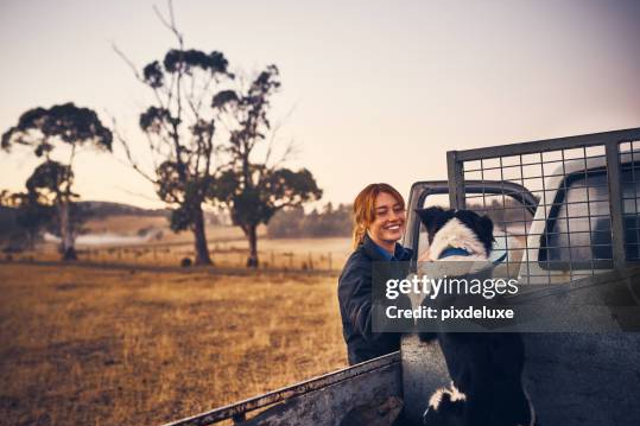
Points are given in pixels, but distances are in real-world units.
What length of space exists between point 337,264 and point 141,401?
72.2ft

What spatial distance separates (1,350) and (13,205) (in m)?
39.9

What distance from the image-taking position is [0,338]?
9075mm

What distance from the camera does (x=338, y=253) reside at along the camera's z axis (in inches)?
1389

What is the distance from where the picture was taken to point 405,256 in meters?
2.78

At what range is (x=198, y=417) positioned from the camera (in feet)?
4.09

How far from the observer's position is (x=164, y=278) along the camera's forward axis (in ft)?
67.2

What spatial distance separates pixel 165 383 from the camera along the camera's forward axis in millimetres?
6141

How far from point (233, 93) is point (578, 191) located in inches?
1183

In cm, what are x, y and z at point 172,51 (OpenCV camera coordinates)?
(-997, -1091, 3039)

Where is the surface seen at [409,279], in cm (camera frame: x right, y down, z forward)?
(37, 28, 188)

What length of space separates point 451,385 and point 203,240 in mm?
27791

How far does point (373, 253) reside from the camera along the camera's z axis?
249 cm

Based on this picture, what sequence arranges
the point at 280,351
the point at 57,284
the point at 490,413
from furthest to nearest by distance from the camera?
the point at 57,284 → the point at 280,351 → the point at 490,413

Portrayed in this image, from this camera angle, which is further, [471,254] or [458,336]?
[471,254]

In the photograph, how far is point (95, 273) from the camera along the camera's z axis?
23.5 metres

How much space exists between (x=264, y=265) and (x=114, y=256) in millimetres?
17761

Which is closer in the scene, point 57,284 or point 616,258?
point 616,258

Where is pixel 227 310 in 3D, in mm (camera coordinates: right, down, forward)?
(-2430, 2555, 11773)

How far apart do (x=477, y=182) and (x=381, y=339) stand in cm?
185

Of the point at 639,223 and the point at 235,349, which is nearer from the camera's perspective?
the point at 639,223

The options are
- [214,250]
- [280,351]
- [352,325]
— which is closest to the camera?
[352,325]

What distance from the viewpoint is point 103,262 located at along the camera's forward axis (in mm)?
32540
